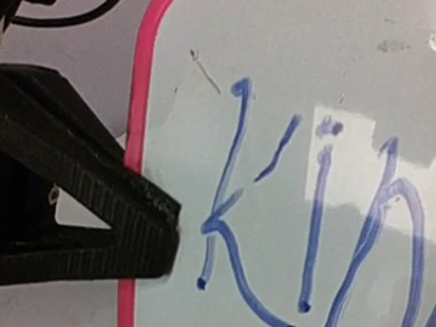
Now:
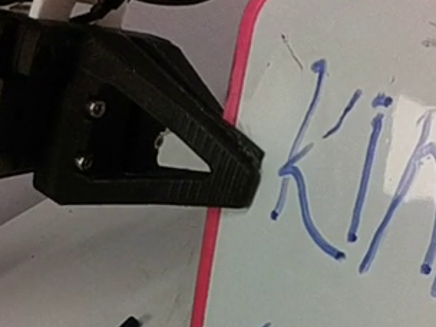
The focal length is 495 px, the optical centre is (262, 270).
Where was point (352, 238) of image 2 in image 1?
[304, 308]
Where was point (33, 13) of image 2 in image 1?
out of view
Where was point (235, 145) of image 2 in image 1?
[143, 199]
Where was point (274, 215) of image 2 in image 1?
[201, 284]
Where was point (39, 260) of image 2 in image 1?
out of view
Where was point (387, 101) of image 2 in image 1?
[336, 127]
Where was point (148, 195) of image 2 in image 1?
[44, 273]
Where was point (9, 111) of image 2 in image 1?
out of view
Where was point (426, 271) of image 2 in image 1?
out of view
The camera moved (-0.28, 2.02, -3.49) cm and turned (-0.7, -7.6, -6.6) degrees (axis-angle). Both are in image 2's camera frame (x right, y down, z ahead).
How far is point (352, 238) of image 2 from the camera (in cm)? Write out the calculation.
Same point in image 1: (304, 308)
Lens distortion: small
With the camera's turn undone = (304, 308) rotated by (0.7, 7.6, 6.6) degrees = (367, 311)
Disparity in y = 311 - 238 = 73 px
Pixels from centre = 311 - 270 = 41 px
Depth = (focal length * move down - pixels from centre * move ahead) / disparity = (495 * 2.02 - 41 * (-3.49)) / 73 = (999.9 - (-143.09)) / 73 = 1142.99 / 73 = 15.7 cm
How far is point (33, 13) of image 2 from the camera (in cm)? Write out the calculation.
Same point in image 1: out of view, so can't triangulate
Depth ≈ 16.3 cm
